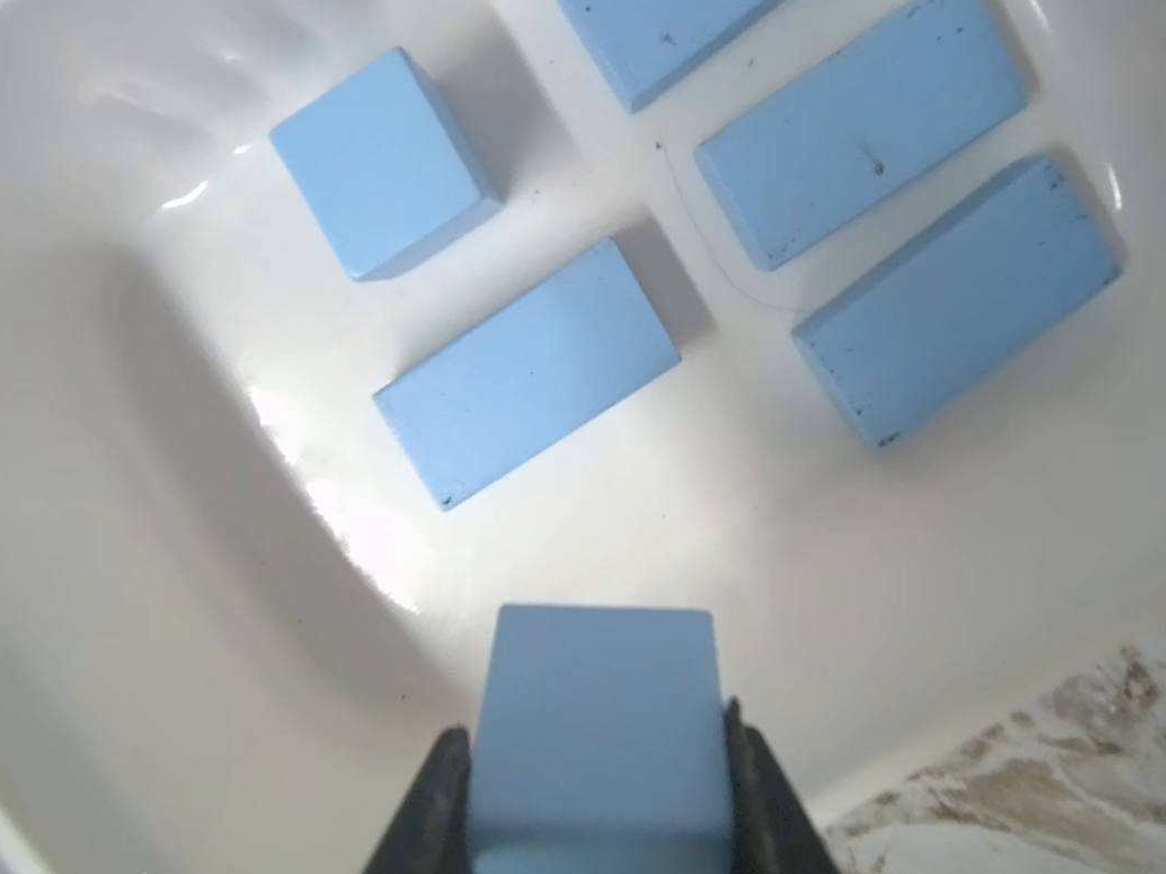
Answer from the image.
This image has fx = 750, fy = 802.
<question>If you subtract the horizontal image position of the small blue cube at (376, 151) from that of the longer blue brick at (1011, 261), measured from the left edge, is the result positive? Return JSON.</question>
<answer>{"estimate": "yes"}</answer>
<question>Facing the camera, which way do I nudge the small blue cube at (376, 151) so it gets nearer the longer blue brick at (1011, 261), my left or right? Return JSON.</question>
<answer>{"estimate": "left"}</answer>
